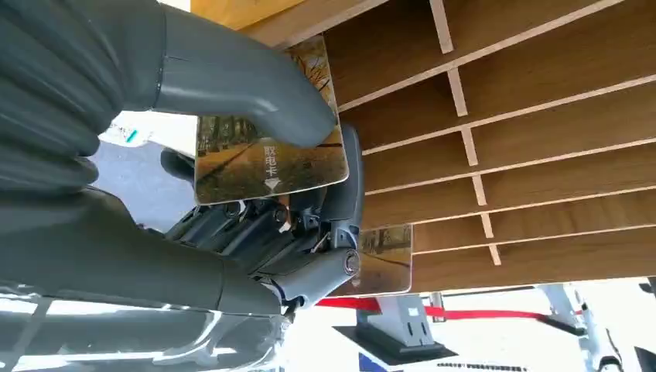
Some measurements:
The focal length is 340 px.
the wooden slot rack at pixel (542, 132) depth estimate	141 millimetres
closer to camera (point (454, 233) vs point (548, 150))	point (548, 150)
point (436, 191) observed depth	180 millimetres
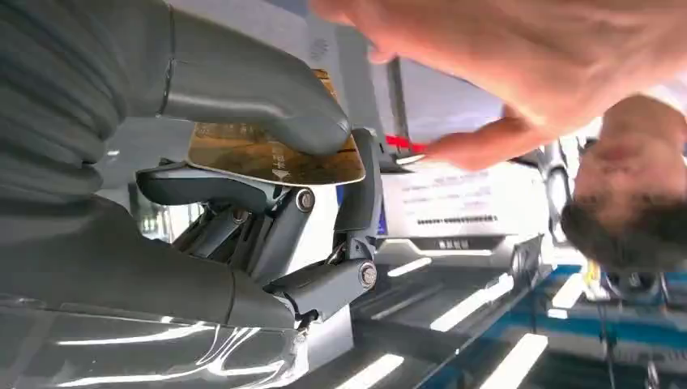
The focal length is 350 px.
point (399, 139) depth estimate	1816 millimetres
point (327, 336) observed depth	3812 millimetres
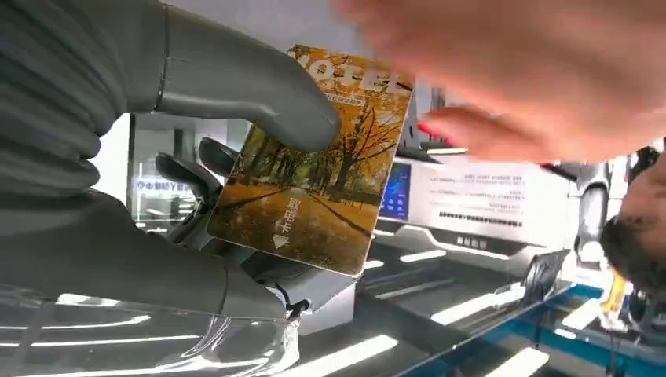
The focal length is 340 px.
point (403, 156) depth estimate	1240 millimetres
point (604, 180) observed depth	1421 millimetres
